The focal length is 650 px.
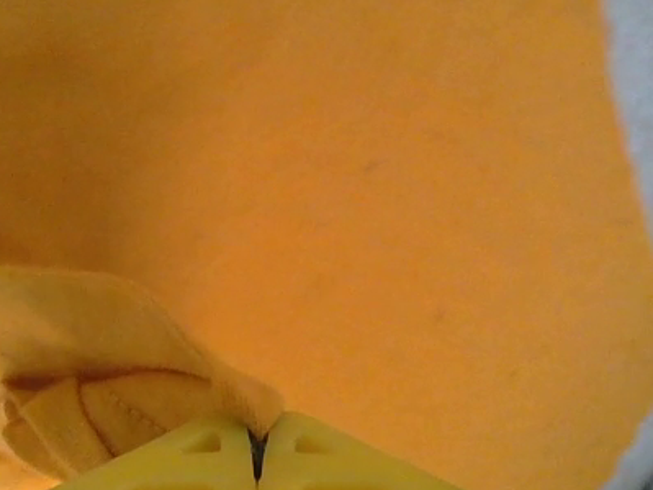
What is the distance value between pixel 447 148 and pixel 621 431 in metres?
0.373

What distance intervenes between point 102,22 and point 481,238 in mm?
257

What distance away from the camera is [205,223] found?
262 millimetres

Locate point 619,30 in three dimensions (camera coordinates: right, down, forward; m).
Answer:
(0.187, -0.138, 0.429)

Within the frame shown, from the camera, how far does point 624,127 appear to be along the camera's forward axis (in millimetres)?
464

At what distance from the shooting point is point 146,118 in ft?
0.752

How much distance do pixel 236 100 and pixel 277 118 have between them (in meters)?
0.023

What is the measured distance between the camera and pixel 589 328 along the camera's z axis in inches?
19.99

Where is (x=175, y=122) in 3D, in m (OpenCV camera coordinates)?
(-0.057, -0.047, 0.239)

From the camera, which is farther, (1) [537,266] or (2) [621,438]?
(2) [621,438]

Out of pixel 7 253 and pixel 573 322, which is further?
pixel 573 322

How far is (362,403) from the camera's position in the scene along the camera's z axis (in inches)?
14.13

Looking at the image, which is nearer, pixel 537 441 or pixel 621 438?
pixel 537 441

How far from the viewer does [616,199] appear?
482 millimetres

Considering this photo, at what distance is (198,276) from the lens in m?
0.267

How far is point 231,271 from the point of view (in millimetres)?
278

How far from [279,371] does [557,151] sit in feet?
0.755
